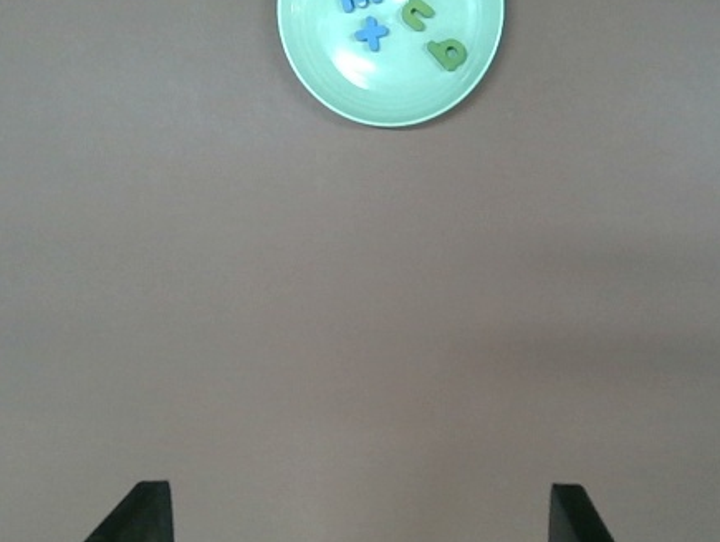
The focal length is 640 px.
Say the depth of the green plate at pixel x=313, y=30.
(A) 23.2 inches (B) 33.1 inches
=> A
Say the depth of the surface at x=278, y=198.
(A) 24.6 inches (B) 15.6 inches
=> A
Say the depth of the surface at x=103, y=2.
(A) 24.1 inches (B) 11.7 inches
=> A
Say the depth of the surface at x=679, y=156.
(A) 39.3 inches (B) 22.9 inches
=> B
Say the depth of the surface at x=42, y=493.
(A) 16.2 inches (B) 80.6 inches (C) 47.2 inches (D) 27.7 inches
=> D
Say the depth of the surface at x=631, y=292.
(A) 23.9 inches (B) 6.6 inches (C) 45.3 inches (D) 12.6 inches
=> A
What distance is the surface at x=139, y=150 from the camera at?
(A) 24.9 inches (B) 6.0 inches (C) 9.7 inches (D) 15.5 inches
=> A
